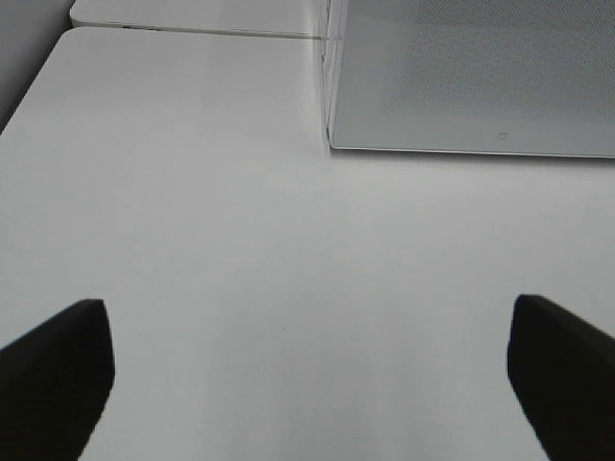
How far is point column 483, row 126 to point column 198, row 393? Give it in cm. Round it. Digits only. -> 33
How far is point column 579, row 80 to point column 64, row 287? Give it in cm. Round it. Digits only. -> 46
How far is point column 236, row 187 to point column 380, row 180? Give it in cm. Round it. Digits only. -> 14
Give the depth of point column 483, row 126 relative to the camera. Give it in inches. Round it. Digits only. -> 19
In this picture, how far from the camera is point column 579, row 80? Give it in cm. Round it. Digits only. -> 43
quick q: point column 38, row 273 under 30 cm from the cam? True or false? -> False.
